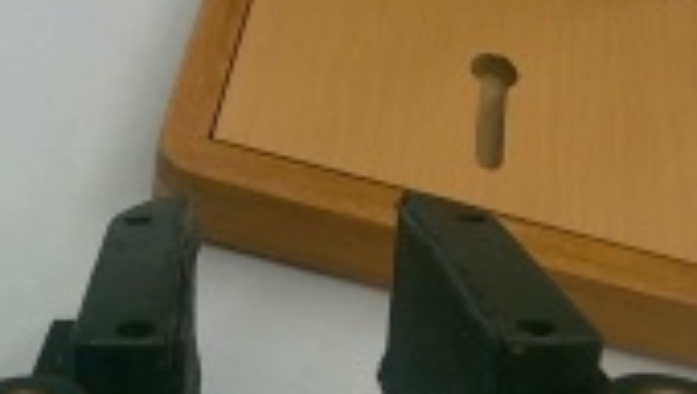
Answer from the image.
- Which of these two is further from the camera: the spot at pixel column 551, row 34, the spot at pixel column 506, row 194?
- The spot at pixel column 551, row 34
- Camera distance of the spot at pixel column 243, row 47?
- Approximately 0.177 m
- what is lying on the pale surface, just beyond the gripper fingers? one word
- board
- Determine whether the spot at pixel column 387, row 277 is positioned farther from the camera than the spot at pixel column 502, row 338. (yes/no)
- Yes
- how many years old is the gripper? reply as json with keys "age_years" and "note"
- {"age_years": null, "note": "can't tell its age from the photo"}
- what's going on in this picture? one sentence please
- two dark gripper fingers are in front of a wooden board with rounded corners and a keyhole-shaped slot, lying on a pale surface.
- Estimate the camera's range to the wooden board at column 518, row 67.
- Approximately 0.191 m
